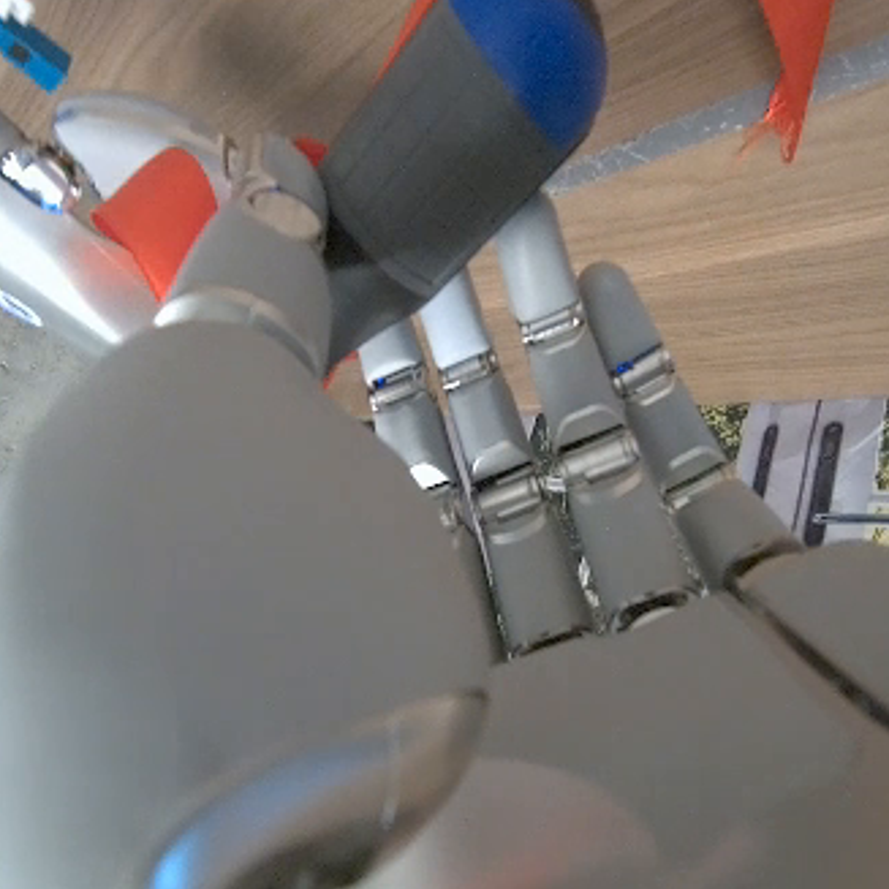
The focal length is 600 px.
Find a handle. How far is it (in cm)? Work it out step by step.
Pixel: (439, 145)
Opposite edges: (363, 104), (513, 211)
Size in the image = sqrt((513 - 363)^2 + (211 - 104)^2) = 184 px
Real size: about 3.3 cm
Distance = focal length * real size / size in the image = 600 * 3.3 / 184 = 10.8 cm
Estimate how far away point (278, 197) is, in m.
0.107
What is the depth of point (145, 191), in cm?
23.5
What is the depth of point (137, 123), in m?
0.233
